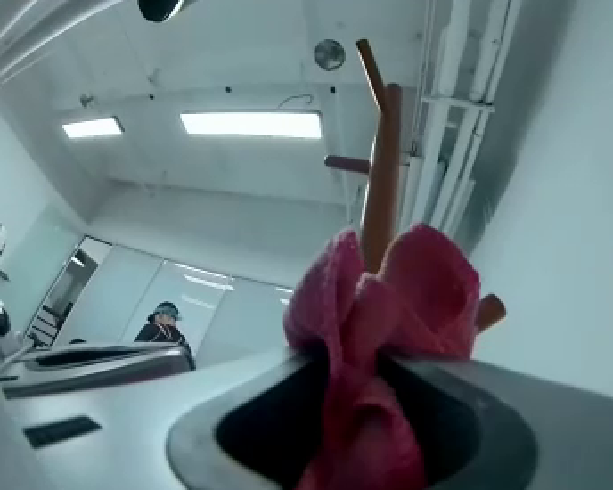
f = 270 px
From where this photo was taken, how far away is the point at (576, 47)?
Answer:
I'd estimate 58.5 centimeters.
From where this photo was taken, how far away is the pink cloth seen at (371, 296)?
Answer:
I'd estimate 10.1 centimeters.
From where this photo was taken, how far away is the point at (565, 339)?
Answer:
I'd estimate 72.6 centimeters.
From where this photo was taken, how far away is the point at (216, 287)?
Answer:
I'd estimate 307.2 centimeters.
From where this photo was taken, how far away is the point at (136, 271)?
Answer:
I'd estimate 337.2 centimeters.
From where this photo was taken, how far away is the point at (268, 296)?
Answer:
I'd estimate 290.9 centimeters.
